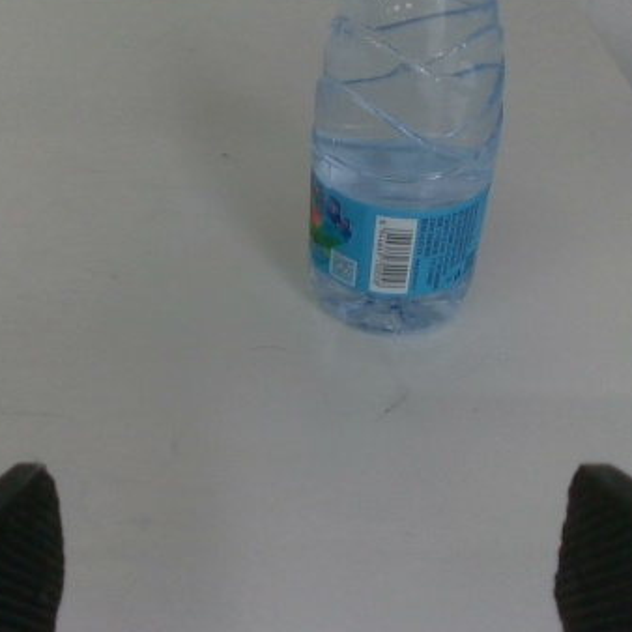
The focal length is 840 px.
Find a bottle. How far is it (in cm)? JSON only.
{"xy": [410, 86], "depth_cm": 25.3}
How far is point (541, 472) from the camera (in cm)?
27.3
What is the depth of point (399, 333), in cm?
31.7
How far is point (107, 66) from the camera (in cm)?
49.1
